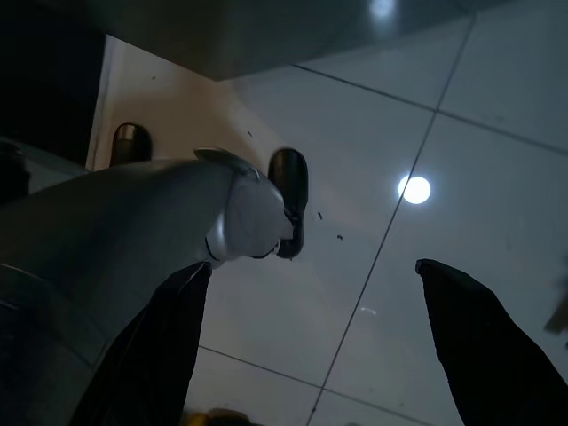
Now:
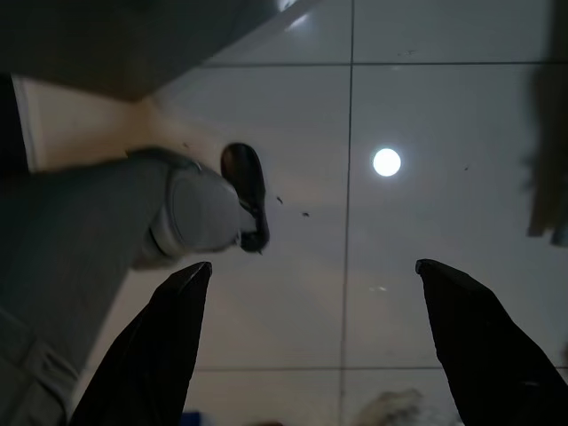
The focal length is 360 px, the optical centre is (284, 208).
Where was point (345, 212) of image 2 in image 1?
[377, 246]
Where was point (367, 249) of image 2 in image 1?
[385, 287]
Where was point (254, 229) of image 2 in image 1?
[290, 237]
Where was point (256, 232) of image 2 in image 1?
[292, 239]
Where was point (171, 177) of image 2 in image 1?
moved
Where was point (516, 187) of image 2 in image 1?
[549, 278]
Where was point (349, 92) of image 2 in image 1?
[421, 136]
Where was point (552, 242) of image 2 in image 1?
[565, 346]
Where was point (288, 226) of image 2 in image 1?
[319, 241]
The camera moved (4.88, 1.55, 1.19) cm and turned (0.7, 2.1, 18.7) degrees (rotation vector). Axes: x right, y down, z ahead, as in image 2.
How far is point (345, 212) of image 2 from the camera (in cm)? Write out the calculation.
In image 1: (377, 246)
Lens distortion: small
Without the rotation = (377, 246) rotated by (-0.7, -2.1, -18.7) degrees = (371, 221)
Parallax in x = 371 - 345 = 26 px
Pixels from centre = 371 - 284 = 87 px
Depth = (focal length * move right - pixels from centre * move ahead) / parallax = (360 * 4.88 - 87 * 1.19) / 26 = (1756.8 - 103.53) / 26 = 1653.27 / 26 = 63.6 cm
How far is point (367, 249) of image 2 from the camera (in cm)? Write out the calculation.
In image 1: (385, 287)
Lens distortion: small
Without the rotation = (385, 287) rotated by (-0.7, -2.1, -18.7) degrees = (392, 257)
Parallax in x = 392 - 367 = 25 px
Pixels from centre = 392 - 284 = 108 px
Depth = (focal length * move right - pixels from centre * move ahead) / parallax = (360 * 4.88 - 108 * 1.19) / 25 = (1756.8 - 128.52) / 25 = 1628.28 / 25 = 65.1 cm
